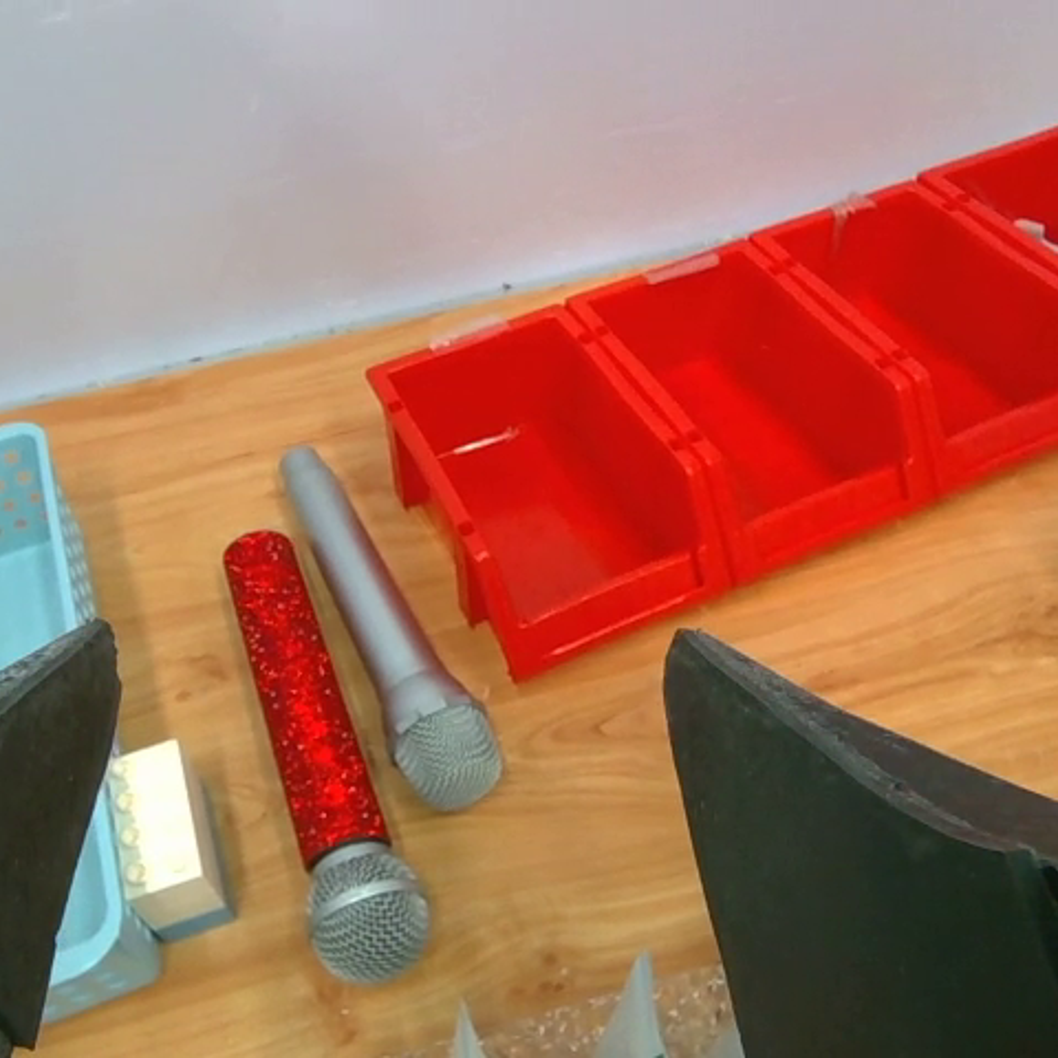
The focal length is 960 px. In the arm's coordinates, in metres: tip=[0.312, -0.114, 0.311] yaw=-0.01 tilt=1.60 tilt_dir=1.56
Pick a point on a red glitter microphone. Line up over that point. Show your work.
Red glitter microphone: at (366, 913)
Going straight down, the gripper lands: below the picture
Offset right in the picture ~ -0.038 m
Offset up in the picture ~ 0.047 m
Picture right, in the arm's axes = (cos(yaw), sin(yaw)) = (cos(-0.01), sin(-0.01)) = (1.000, -0.010)
Picture up, in the arm's axes = (-sin(yaw), cos(yaw)) = (0.010, 1.000)
Move = offset right * picture right + offset up * picture up = -0.038 * (1.000, -0.010) + 0.047 * (0.010, 1.000) = (-0.038, 0.047) m
New position = tip + move = (0.312, -0.114) + (-0.038, 0.047) = (0.274, -0.067) m
Distance to move = sqrt((-0.038)**2 + 0.047**2) = 0.060 m
Lined up already (within 0.02 m)? 0.060 >= 0.02, so no
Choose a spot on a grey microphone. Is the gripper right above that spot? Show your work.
Grey microphone: at (444, 748)
Going straight down, the gripper lands: below the picture
Offset right in the picture ~ -0.007 m
Offset up in the picture ~ 0.118 m
Picture right, in the arm's axes = (cos(yaw), sin(yaw)) = (cos(-0.01), sin(-0.01)) = (1.000, -0.010)
Picture up, in the arm's axes = (-sin(yaw), cos(yaw)) = (0.010, 1.000)
Move = offset right * picture right + offset up * picture up = -0.007 * (1.000, -0.010) + 0.118 * (0.010, 1.000) = (-0.006, 0.118) m
New position = tip + move = (0.312, -0.114) + (-0.006, 0.118) = (0.306, 0.004) m
Distance to move = sqrt((-0.006)**2 + 0.118**2) = 0.118 m
Lined up (within 0.02 m)? 0.118 >= 0.02, so no
